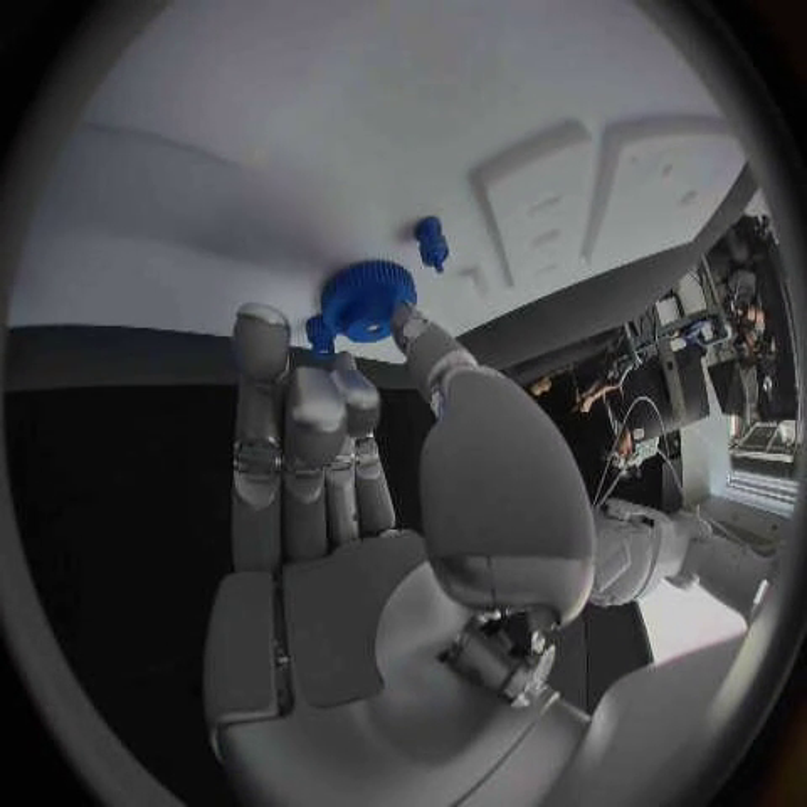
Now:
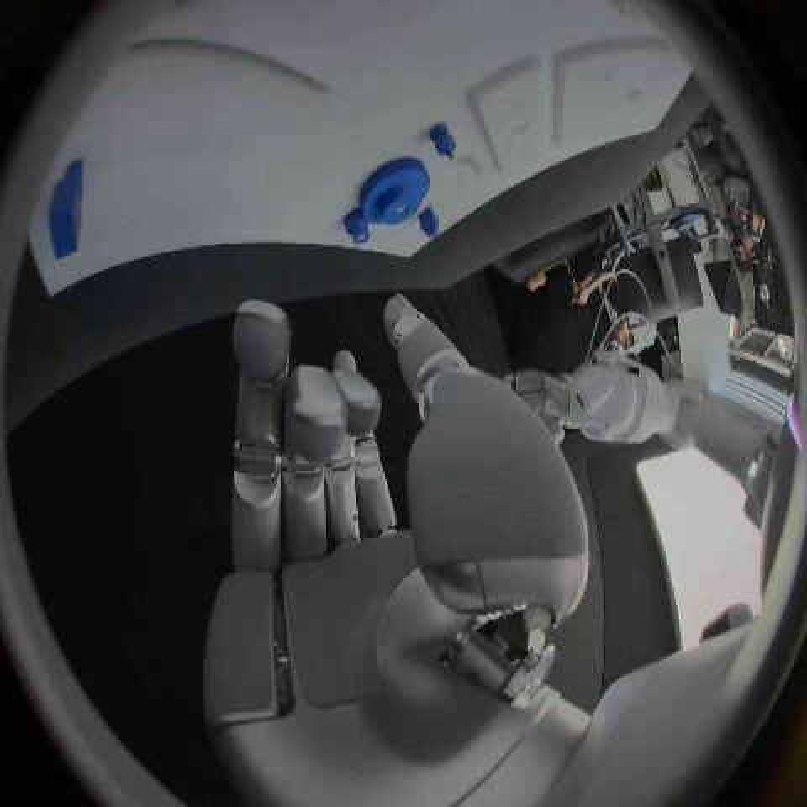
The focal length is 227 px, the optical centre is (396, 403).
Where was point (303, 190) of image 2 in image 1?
[244, 287]
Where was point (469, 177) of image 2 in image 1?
[471, 293]
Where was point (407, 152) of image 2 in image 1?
[383, 253]
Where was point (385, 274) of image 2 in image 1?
[374, 376]
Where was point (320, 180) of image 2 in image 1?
[263, 278]
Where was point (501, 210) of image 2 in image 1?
[509, 327]
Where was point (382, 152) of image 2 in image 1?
[345, 250]
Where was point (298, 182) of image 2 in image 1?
[234, 277]
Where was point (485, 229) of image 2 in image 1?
[489, 344]
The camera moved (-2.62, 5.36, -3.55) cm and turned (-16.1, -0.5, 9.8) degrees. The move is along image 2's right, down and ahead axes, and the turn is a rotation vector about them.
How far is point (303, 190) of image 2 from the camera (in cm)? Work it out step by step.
In image 1: (244, 287)
Lens distortion: too large to triangulate
Depth ≈ 11.7 cm
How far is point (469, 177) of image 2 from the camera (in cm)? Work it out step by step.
In image 1: (471, 293)
Lens distortion: too large to triangulate
Depth ≈ 17.3 cm
